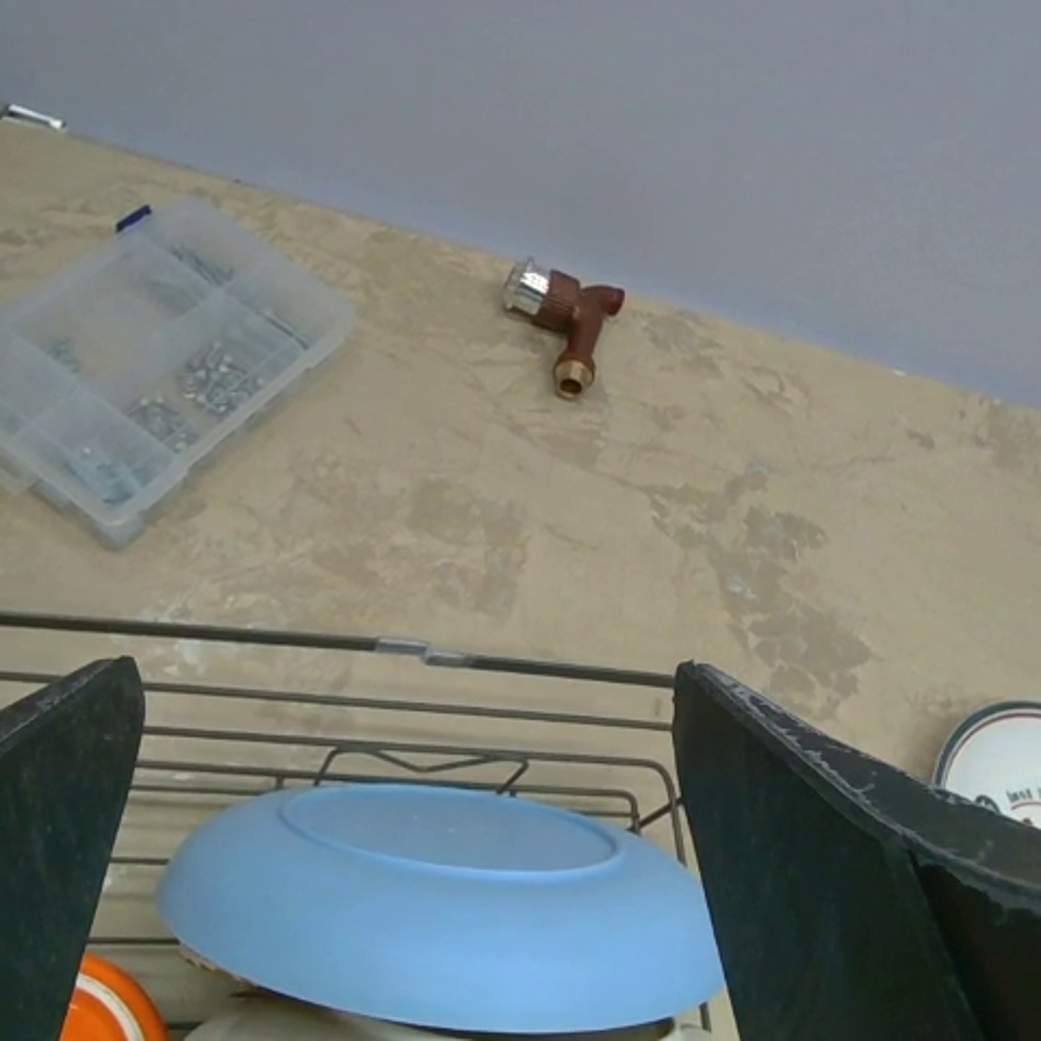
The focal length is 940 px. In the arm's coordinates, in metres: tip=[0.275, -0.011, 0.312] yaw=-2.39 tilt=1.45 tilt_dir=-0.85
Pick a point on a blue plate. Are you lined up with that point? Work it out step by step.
Blue plate: at (452, 903)
Where the gripper would land if lowered straight down: (291, 896)
Offset right in the picture ≈ 0.043 m
Offset up in the picture ≈ -0.002 m
Picture right, in the arm's axes = (cos(yaw), sin(yaw)) = (cos(-2.39), sin(-2.39)) = (-0.731, -0.683)
Picture up, in the arm's axes = (-sin(yaw), cos(yaw)) = (0.683, -0.731)
Move = offset right × picture right + offset up × picture up = 0.043 × (-0.731, -0.683) + (-0.002) × (0.683, -0.731) = (-0.033, -0.028) m
Target = tip + move = (0.275, -0.011) + (-0.033, -0.028) = (0.242, -0.039) m
Length of the move = √((-0.033)² + (-0.028)²) = 0.043 m
Lined up (within 0.02 m)? 0.043 ≥ 0.02, so no
